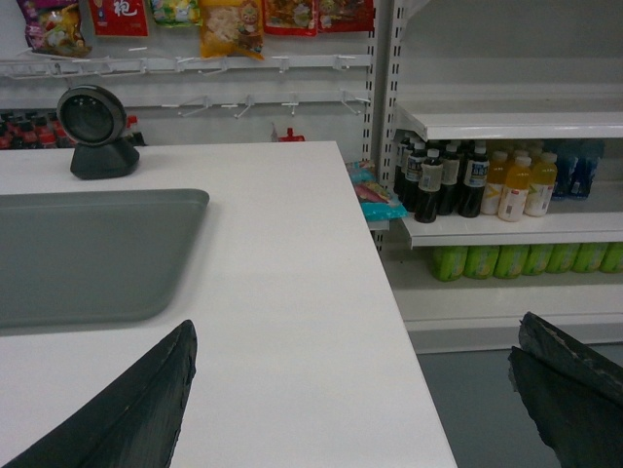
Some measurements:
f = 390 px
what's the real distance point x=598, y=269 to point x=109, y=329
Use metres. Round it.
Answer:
1.58 m
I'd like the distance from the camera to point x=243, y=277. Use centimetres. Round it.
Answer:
39 cm
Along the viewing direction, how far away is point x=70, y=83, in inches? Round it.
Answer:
45 in
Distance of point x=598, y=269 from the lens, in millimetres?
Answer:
1385 mm
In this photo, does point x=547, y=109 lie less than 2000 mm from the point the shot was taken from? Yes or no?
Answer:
yes
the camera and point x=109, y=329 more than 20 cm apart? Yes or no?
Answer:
yes
